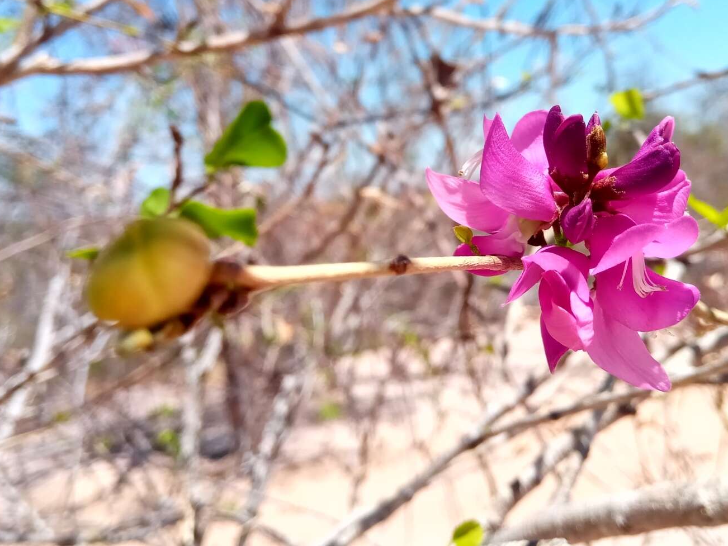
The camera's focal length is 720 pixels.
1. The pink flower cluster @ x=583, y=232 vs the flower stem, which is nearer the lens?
In this photo, of the pink flower cluster @ x=583, y=232 and the flower stem, the one closer to the camera is the flower stem.
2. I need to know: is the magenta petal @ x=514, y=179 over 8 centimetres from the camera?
Yes
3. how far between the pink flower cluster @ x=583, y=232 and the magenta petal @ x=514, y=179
As the crow flies, the pink flower cluster @ x=583, y=232 to the magenta petal @ x=514, y=179 is 1.6 centimetres.
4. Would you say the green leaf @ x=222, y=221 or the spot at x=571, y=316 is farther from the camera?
Looking at the green leaf @ x=222, y=221 and the spot at x=571, y=316, the one further back is the green leaf @ x=222, y=221.
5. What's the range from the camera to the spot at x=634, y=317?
The distance between the camera and the spot at x=634, y=317 comes out to 13.8 centimetres.
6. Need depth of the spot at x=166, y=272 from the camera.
From the lens, the spot at x=166, y=272 is about 9.9 centimetres away.
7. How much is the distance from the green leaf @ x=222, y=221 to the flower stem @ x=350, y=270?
The estimated distance from the flower stem @ x=350, y=270 to the green leaf @ x=222, y=221 is 5.4 centimetres.
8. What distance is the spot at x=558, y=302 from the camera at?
The z-distance from the camera to the spot at x=558, y=302 is 13.3 centimetres.
